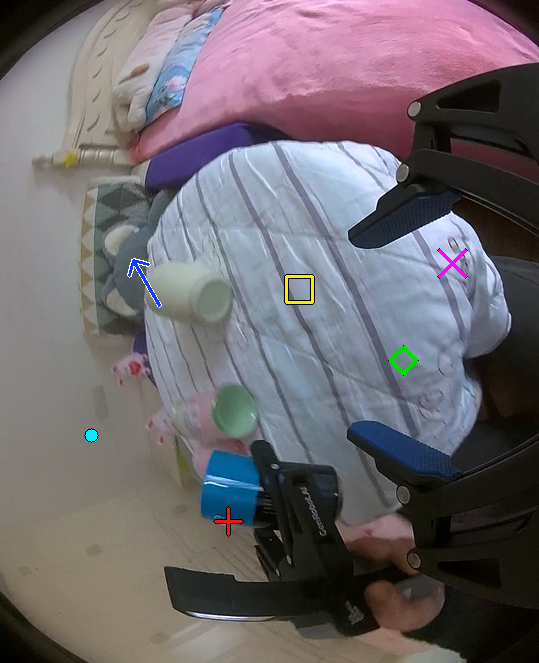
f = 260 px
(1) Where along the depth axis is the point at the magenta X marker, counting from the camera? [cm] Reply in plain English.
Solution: 15.8 centimeters from the camera.
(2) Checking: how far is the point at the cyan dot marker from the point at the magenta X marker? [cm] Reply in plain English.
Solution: Looks like 183.6 centimeters.
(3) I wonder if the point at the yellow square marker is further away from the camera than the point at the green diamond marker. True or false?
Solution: True.
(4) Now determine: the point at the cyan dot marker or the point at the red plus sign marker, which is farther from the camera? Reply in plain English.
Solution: Looks like the point at the cyan dot marker.
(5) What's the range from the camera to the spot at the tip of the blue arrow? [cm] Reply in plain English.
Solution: It's 78.5 centimeters away.
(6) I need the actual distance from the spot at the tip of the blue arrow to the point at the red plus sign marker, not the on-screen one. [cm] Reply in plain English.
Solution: Roughly 90.6 centimeters.
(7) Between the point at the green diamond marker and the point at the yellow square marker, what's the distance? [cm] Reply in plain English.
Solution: Estimated: 11.0 centimeters.
